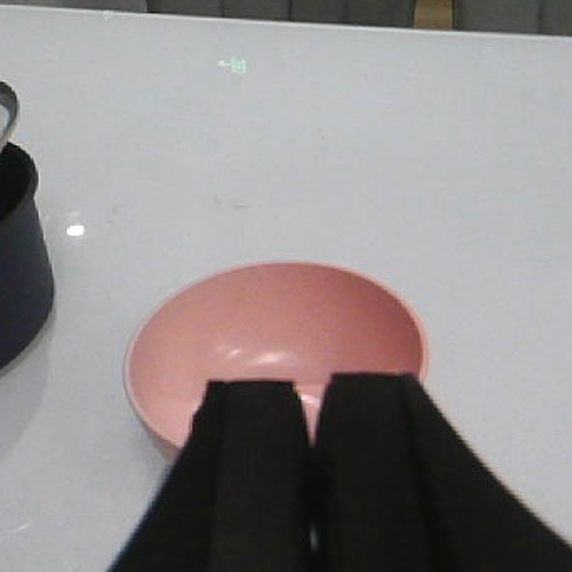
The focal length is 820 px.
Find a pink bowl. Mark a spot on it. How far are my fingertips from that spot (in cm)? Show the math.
Where the fingertips would meet: at (314, 440), depth ~ 11.7 cm
Pink bowl: at (300, 321), depth ~ 42.3 cm
Forward = object depth - fingertip depth = 42.3 - 11.7 = 30.6 cm
Right of the fingertips ~ 0.1 cm
Down from the fingertips ~ 2.3 cm
Distance = sqrt(forward**2 + right**2 + down**2) = sqrt(30.6**2 + 0.1**2 + 2.3**2) = 30.7 cm
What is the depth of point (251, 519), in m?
0.081
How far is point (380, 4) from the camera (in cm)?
126.0
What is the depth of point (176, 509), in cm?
8.3
